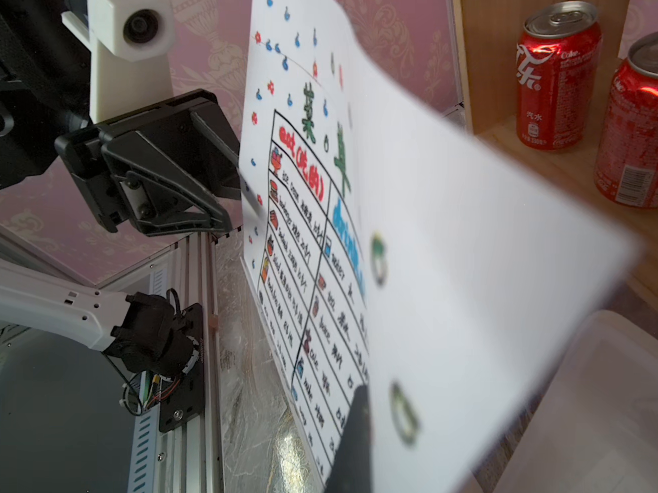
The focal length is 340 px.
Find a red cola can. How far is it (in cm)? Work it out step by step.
Location: (560, 44)
Edge pixels: (517, 67), (593, 81)
Apparent size = √((593 - 517)² + (81 - 67)²) = 77 px
True size ≈ 6.4 cm
Depth = focal length · true size / apparent size = 340 · 6.4 / 77 = 28.3 cm
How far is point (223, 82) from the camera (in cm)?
65.3
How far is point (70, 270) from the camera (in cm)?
74.5
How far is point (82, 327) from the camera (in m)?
0.44
